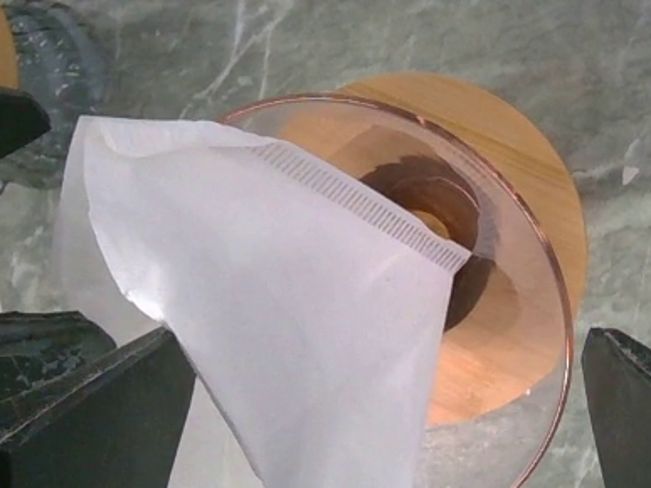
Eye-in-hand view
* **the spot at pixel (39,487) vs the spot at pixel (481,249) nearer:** The spot at pixel (39,487)
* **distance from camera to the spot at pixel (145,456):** 0.128 m
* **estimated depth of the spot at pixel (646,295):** 0.348 m
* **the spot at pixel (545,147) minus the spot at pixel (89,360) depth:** 0.066 m
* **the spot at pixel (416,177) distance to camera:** 0.242 m
